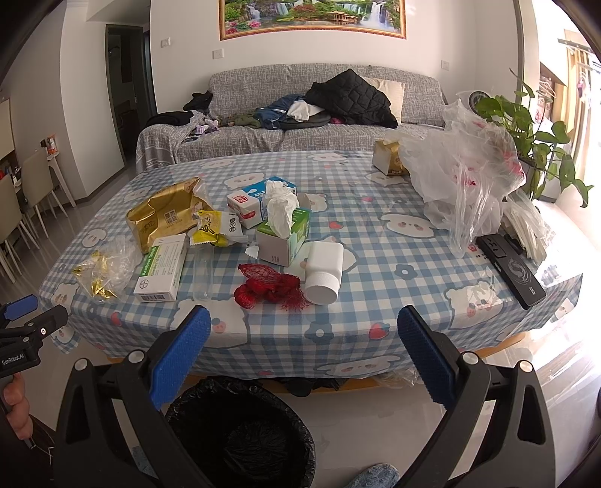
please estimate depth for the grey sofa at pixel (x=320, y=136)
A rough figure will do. 110 centimetres
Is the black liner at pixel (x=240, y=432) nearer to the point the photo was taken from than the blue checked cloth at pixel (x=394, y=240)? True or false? false
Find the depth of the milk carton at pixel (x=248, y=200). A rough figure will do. 36 centimetres
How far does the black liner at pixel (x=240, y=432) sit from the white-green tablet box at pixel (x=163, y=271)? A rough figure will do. 46 centimetres
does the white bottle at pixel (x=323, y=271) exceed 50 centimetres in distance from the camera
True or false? false
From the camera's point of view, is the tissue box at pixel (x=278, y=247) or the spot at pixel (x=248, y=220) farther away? the spot at pixel (x=248, y=220)
